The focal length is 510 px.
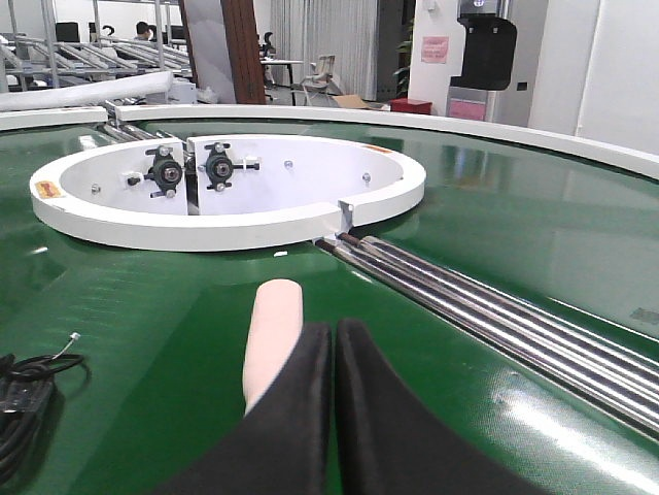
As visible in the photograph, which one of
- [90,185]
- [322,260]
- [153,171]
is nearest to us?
[322,260]

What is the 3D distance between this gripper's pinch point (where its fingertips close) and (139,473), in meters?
0.26

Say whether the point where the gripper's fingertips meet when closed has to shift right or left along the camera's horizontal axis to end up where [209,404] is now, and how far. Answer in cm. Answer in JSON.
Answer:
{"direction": "left", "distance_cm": 8.8}

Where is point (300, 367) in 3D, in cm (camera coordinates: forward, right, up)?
(9.6, -0.6, -2.6)

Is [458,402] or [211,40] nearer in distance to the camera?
[458,402]

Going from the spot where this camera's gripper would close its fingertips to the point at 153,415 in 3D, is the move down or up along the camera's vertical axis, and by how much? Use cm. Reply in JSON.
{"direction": "down", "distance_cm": 10.0}

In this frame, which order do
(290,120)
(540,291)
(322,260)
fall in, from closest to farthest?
(540,291) → (322,260) → (290,120)

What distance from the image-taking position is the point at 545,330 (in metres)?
0.48

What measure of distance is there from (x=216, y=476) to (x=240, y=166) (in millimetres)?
1092

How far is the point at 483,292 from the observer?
0.55 m

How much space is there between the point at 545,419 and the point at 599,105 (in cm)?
326.7

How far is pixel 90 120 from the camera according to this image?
1.42 m

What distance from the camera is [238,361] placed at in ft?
1.38

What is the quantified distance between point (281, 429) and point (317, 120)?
1.65m

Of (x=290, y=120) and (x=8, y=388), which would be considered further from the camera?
(x=290, y=120)

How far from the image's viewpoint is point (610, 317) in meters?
0.52

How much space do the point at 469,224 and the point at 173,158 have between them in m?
0.62

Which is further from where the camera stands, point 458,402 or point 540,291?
point 540,291

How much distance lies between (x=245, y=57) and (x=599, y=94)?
2284 millimetres

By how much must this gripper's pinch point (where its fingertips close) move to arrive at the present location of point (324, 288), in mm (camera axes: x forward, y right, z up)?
(428, -6, -32)

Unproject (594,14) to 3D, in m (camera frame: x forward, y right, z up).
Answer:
(3.072, 1.582, 1.297)

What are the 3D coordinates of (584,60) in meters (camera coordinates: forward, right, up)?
(3.178, 1.571, 1.058)

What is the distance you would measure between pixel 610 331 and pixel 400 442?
493mm

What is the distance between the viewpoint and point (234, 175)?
3.719 ft

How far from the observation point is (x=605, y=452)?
341mm

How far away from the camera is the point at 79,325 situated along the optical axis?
1.522 ft

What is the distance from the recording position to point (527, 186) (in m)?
0.97
